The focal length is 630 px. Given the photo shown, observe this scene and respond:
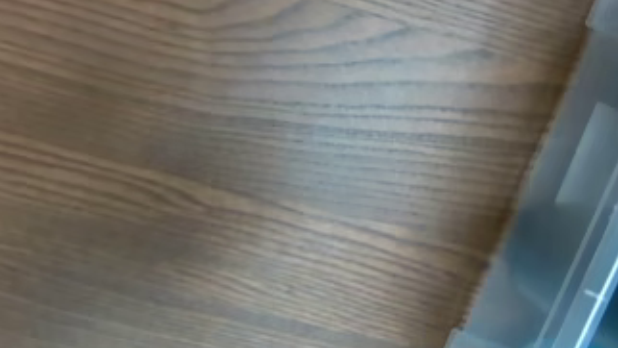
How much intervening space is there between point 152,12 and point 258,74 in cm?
7.1

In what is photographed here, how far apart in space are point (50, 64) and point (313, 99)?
0.16 metres

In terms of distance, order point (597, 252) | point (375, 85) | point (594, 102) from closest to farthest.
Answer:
point (597, 252)
point (594, 102)
point (375, 85)

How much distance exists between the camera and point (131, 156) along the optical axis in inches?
14.58

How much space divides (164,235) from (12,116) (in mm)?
114

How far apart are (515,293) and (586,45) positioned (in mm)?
161

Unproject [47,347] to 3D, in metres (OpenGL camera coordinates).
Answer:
(-0.164, -0.108, -0.378)

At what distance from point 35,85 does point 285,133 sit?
0.15m

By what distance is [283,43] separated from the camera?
1.226 feet

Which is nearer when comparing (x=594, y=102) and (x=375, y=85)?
(x=594, y=102)

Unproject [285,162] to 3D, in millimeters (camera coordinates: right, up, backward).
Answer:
(-15, 7, -381)

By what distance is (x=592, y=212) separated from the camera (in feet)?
0.96

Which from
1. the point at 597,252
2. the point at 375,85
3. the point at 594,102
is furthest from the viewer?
the point at 375,85

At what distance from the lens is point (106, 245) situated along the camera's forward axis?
0.38 m

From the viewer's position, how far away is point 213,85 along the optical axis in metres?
0.37

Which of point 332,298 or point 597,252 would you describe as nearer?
point 597,252

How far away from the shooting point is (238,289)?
1.269 ft

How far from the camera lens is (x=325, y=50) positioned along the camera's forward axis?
37.7cm

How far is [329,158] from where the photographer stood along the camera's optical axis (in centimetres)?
38.4

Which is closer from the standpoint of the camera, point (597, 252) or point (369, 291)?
point (597, 252)

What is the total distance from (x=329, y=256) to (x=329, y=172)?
53 millimetres

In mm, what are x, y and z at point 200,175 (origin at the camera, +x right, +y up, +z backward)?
(-66, -1, -376)

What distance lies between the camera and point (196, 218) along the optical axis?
379 mm
